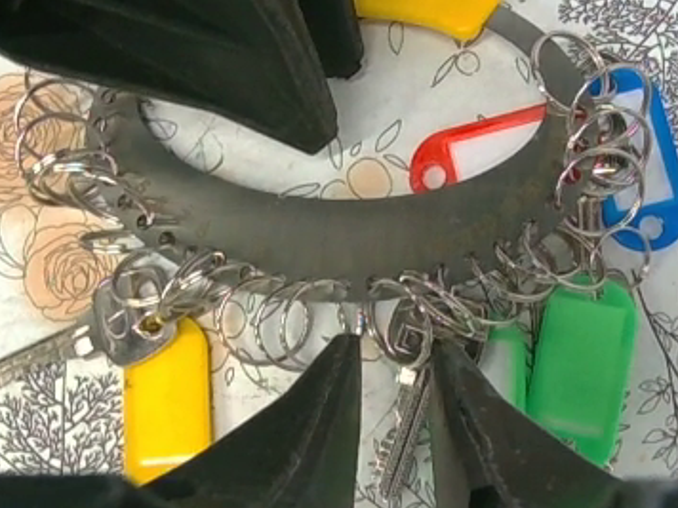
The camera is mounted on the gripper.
Between the point at 581,368 and the point at 277,430, the nearer to the camera turns out to be the point at 277,430.
The distance between the camera and the point at 458,311 comes out to 17.6 centimeters.
The estimated depth of the point at 600,252 from the camera is 17.7 centimeters.
The scene depth at the point at 402,326 is 18.4 centimeters.
In this image, the depth of the point at 517,493 is roughly 7.3 centimeters.
The point at 473,499 sits 7.3 centimeters from the camera.
